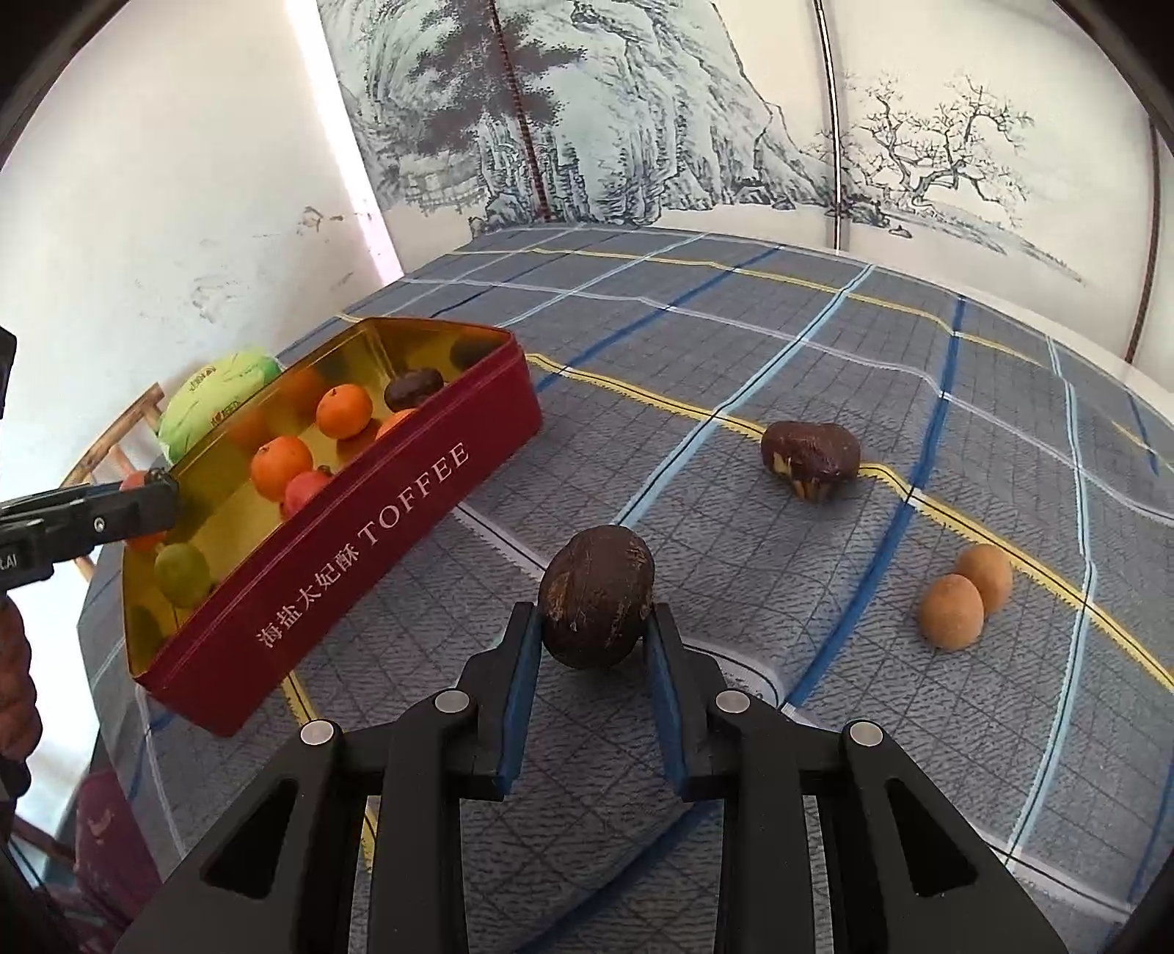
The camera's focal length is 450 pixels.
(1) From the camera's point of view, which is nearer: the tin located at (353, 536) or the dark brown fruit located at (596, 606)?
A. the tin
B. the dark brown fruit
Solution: B
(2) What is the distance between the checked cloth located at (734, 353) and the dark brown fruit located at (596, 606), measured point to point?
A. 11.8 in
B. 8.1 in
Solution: B
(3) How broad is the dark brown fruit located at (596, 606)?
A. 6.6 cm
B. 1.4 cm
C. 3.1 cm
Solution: C
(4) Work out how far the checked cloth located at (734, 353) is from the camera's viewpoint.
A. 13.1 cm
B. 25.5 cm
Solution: B
